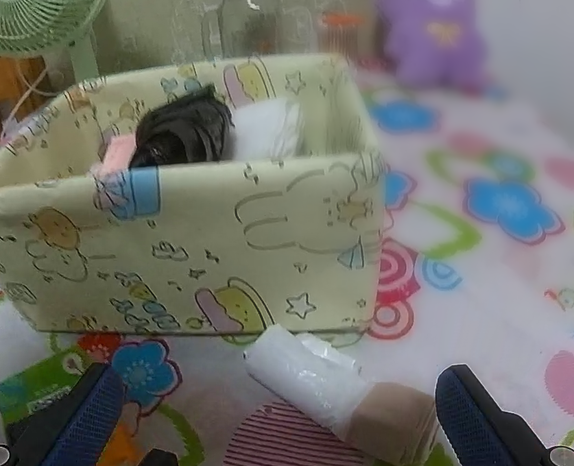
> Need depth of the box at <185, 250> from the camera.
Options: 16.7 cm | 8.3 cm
16.7 cm
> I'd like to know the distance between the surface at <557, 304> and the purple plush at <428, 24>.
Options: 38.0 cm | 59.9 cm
38.0 cm
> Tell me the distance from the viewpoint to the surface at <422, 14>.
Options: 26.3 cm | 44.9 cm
44.9 cm
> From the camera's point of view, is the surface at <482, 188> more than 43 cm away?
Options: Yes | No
No
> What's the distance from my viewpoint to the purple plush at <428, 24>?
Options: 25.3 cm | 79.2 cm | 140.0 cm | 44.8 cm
44.8 cm
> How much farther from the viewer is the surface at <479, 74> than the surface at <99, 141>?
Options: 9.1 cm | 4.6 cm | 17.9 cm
17.9 cm
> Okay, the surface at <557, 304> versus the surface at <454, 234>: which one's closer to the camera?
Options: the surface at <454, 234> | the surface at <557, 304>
the surface at <557, 304>
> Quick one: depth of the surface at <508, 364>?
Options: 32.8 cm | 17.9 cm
17.9 cm
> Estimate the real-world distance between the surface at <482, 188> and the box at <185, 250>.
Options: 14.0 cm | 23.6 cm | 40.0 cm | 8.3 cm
23.6 cm
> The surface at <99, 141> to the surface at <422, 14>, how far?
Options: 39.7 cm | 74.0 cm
39.7 cm
